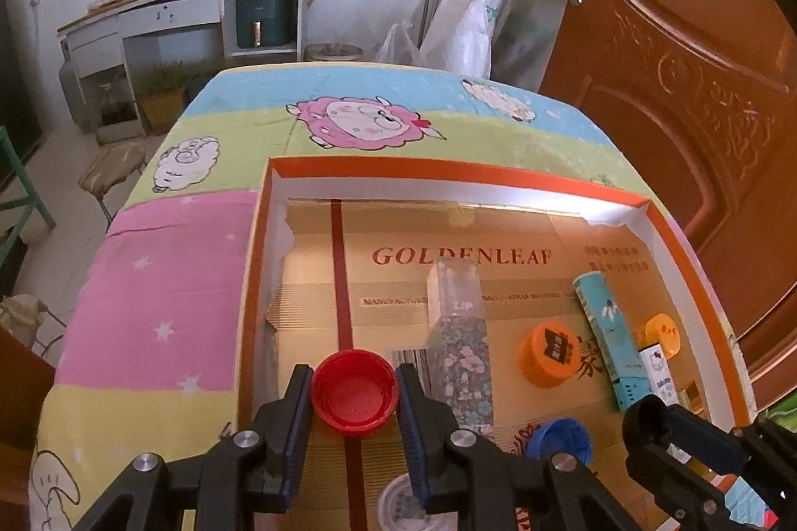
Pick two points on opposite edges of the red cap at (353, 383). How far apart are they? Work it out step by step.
Physical size ≈ 3.2 cm
Endpoints: (347, 348), (363, 436)
Size in the image = √((363 − 347)² + (436 − 348)²) = 89 px
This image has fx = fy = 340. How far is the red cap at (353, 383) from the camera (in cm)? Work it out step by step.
Distance = focal length × physical size ÷ size in the image = 340 × 3.2 ÷ 89 = 12.2 cm
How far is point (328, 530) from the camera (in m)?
0.101
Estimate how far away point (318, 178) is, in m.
0.181
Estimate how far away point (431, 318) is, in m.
0.143
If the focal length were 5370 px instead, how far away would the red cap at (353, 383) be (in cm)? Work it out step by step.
Distance = focal length × physical size ÷ size in the image = 5370 × 3.2 ÷ 89 = 193.1 cm
